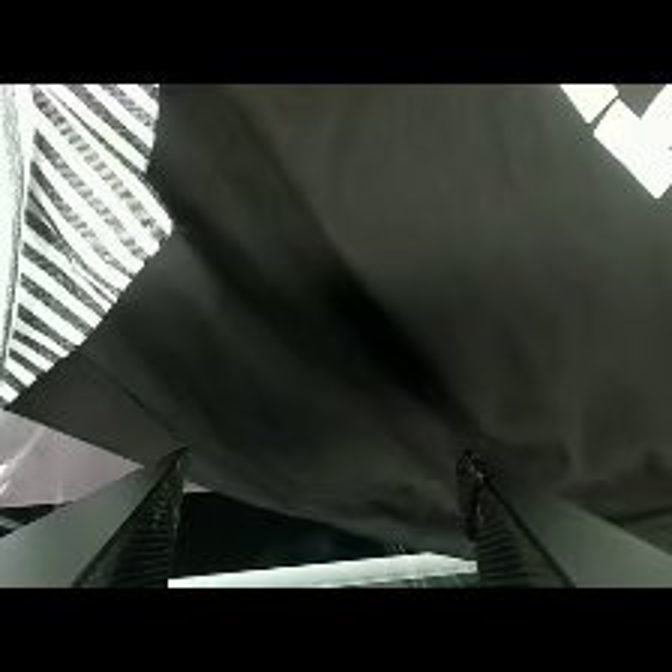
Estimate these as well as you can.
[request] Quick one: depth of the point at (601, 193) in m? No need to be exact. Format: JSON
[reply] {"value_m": 0.24}
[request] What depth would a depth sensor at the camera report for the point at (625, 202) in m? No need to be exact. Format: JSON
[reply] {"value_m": 0.25}
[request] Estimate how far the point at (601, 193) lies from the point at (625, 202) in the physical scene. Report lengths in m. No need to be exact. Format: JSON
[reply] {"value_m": 0.01}
